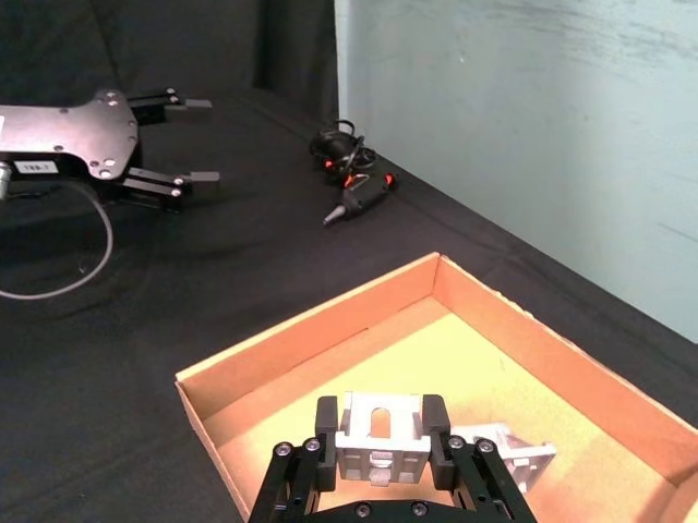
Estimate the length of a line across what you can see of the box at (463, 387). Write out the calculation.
Physical span ≈ 25.4 cm
Opposite edges: (177, 385), (637, 389)
Apparent span = √((637 − 177)² + (389 − 385)²) = 460 px
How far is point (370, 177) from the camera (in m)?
0.45
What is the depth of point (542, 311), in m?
0.34
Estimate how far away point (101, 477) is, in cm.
22.0
